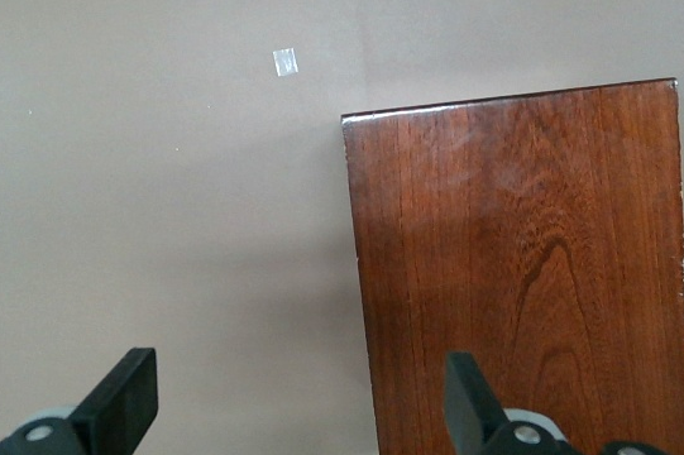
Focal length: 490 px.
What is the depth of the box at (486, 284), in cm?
38.5
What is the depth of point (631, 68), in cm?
57.1
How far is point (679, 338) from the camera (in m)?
0.385
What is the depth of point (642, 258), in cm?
37.9
